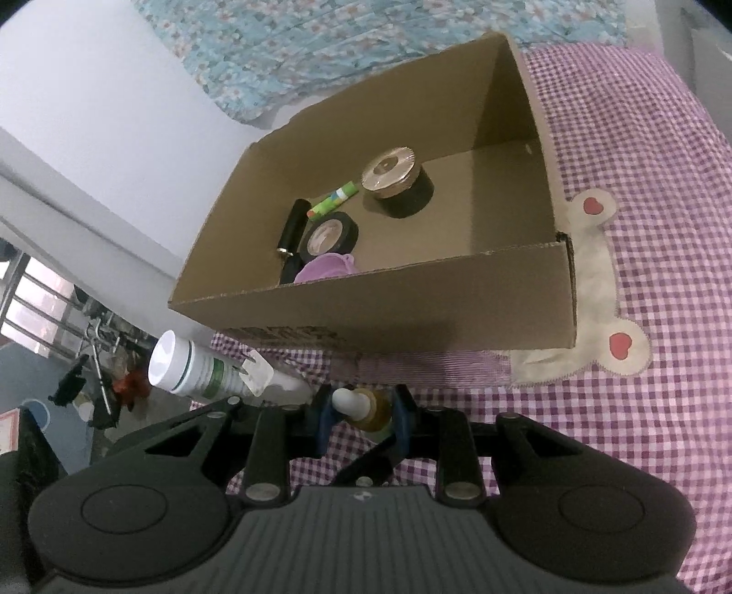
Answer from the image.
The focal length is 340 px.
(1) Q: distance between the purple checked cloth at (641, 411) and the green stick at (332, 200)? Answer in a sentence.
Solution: The green stick at (332, 200) lies at a distance from the purple checked cloth at (641, 411) of about 343 millimetres.
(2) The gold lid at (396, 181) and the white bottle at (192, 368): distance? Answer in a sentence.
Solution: The 3D distance between the gold lid at (396, 181) and the white bottle at (192, 368) comes to 221 millimetres.
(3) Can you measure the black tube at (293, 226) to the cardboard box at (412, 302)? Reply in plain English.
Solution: Straight-line distance, the black tube at (293, 226) to the cardboard box at (412, 302): 254 millimetres.
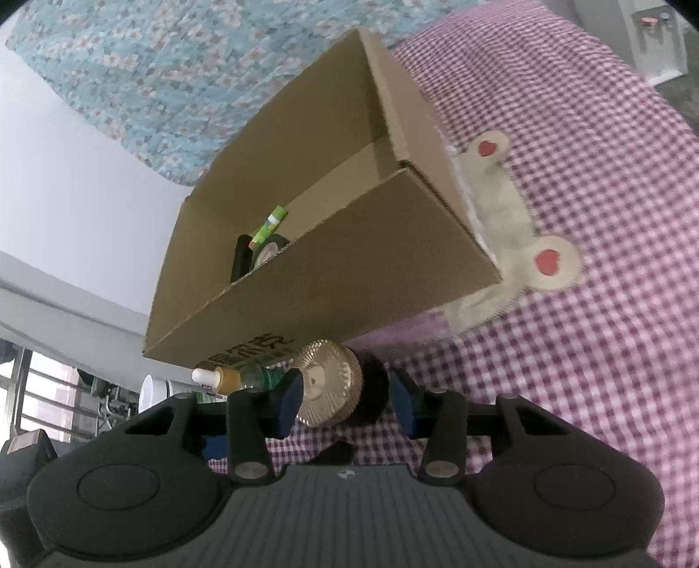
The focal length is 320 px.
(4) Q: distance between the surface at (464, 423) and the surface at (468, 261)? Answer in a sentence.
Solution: The surface at (468, 261) lies at a distance from the surface at (464, 423) of about 96 millimetres.
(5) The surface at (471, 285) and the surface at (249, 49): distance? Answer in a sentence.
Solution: The 3D distance between the surface at (471, 285) and the surface at (249, 49) comes to 880 millimetres.
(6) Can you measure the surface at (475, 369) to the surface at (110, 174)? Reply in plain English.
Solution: Straight-line distance, the surface at (475, 369) to the surface at (110, 174): 1142 millimetres.
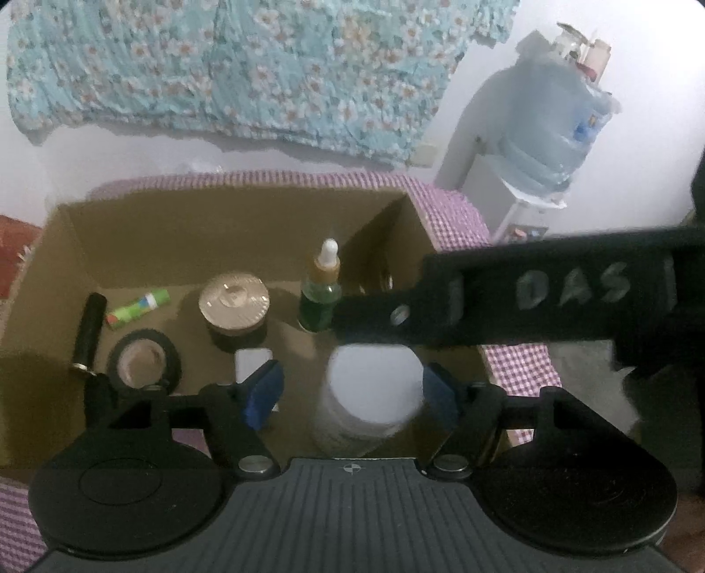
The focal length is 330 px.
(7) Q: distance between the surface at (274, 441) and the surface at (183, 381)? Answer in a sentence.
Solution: The surface at (183, 381) lies at a distance from the surface at (274, 441) of about 86 millimetres.
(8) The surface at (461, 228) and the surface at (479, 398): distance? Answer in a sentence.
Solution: The 3D distance between the surface at (461, 228) and the surface at (479, 398) comes to 353 millimetres.
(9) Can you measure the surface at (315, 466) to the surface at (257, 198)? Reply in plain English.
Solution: Straight-line distance, the surface at (315, 466) to the surface at (257, 198): 215 millimetres.
